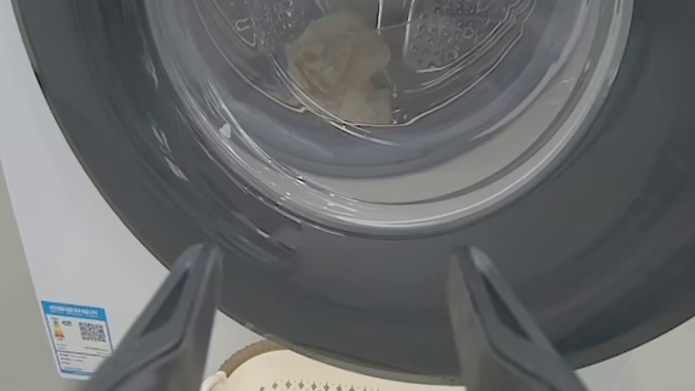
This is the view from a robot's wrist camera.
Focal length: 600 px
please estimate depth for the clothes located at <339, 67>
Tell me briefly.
Approximately 18.8 in.
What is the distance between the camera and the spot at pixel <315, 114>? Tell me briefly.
Roughly 19.5 in.
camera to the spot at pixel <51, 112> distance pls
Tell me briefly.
Somewhere near 17.2 in.
